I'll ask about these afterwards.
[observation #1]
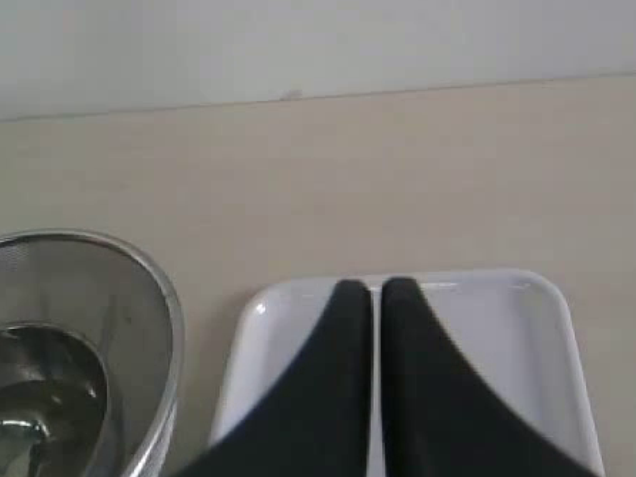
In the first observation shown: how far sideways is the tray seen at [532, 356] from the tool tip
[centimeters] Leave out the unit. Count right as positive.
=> 9.1
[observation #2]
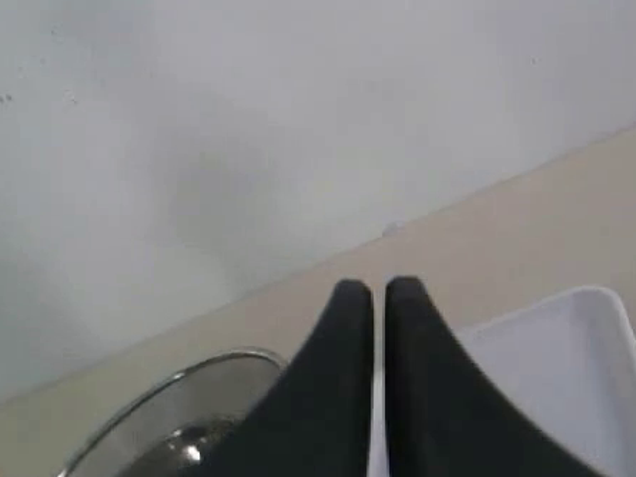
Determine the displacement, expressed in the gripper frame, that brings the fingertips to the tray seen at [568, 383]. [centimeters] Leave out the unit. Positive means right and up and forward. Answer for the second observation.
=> 12.1, -22.5, 25.6
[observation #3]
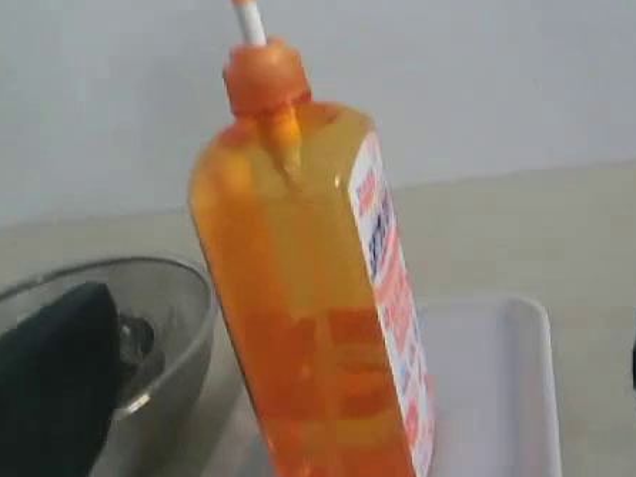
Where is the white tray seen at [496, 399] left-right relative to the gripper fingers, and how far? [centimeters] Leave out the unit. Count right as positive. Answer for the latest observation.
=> 7.4
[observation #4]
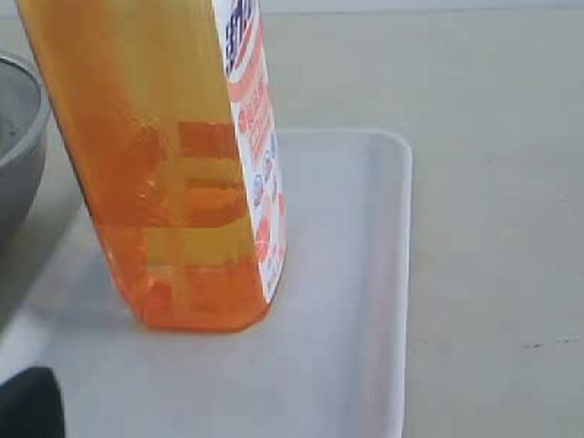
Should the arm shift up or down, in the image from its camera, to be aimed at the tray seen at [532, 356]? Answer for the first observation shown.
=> down
